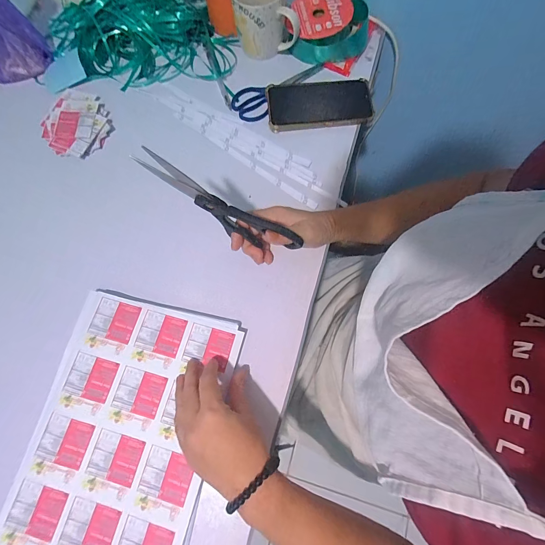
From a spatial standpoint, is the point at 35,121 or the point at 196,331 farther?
the point at 35,121

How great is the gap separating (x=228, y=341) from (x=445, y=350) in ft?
0.82

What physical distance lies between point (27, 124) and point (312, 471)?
0.81 m

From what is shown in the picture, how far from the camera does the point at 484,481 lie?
0.18 m

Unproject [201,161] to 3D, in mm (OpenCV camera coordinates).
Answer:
(-112, -176, 487)

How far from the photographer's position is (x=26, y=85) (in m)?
0.55

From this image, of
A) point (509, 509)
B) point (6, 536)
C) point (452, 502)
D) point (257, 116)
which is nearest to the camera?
point (509, 509)

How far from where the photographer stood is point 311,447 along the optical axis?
0.59 m

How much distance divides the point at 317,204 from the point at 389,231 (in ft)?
0.37

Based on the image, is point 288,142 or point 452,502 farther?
point 288,142

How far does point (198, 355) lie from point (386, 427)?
237 millimetres

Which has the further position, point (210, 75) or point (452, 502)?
point (210, 75)

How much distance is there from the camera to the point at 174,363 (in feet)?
1.28

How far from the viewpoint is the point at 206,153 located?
0.49m

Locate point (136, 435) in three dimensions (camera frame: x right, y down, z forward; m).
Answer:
(-0.164, 0.196, 0.369)

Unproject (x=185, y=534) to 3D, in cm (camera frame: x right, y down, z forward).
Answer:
(-9.7, 29.1, 34.2)

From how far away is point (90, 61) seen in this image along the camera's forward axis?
0.55 metres

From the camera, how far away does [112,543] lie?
1.113ft

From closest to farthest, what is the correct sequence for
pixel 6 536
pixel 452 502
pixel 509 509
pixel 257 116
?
pixel 509 509 → pixel 452 502 → pixel 6 536 → pixel 257 116

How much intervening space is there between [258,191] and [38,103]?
0.43 m

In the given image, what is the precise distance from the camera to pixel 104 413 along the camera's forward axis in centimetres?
37.6

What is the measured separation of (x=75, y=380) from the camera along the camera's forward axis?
0.39 metres

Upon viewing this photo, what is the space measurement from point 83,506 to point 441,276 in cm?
45.1
